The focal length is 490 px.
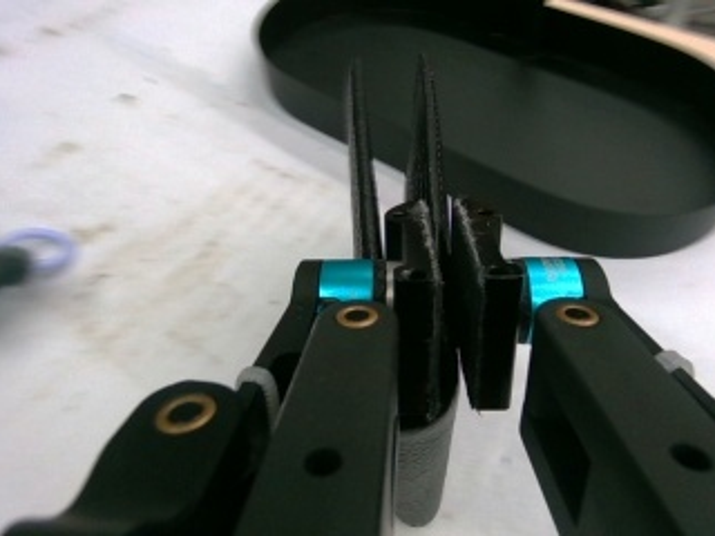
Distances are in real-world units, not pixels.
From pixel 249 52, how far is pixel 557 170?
0.225 metres

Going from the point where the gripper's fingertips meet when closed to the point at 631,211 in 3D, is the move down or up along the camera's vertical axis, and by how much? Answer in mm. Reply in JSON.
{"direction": "up", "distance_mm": 35}

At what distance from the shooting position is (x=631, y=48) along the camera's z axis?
0.275 metres

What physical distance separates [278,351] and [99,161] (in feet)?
0.806

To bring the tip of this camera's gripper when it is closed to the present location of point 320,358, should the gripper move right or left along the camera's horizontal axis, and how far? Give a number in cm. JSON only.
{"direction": "left", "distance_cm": 2.4}

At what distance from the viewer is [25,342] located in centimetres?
21.0

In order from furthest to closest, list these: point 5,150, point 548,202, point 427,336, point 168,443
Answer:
point 5,150, point 548,202, point 427,336, point 168,443

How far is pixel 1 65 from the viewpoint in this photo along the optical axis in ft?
1.149

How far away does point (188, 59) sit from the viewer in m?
0.341

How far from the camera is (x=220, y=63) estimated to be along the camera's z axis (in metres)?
0.335

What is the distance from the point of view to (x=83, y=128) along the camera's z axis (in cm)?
29.9

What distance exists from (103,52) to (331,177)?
0.216 m

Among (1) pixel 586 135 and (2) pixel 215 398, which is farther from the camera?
(1) pixel 586 135

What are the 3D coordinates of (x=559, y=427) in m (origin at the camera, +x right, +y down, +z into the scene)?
(0.032, 0.025, 0.074)

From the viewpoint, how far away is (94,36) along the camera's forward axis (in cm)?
36.8

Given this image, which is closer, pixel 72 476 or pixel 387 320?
pixel 387 320

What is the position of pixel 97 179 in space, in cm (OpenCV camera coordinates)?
(-13.7, -4.7, 26.9)

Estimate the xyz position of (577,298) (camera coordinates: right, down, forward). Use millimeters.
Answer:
(37, 5, 78)

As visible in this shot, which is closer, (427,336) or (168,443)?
(168,443)

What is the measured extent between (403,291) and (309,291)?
0.019 metres

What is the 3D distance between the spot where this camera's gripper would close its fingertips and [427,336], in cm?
2.4

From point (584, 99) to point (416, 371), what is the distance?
262mm

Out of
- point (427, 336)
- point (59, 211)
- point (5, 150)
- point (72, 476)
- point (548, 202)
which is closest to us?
point (427, 336)

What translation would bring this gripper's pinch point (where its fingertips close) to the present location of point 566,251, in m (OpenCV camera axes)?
(0.078, -0.014, 0.107)

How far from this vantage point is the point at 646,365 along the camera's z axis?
6.2 centimetres

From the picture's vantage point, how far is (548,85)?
0.295 meters

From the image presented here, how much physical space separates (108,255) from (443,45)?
0.808 ft
